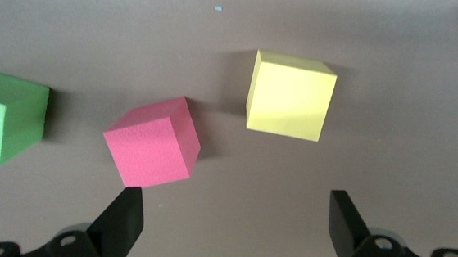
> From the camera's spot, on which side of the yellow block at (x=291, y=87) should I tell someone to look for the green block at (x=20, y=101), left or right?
Left
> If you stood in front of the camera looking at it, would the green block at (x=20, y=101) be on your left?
No
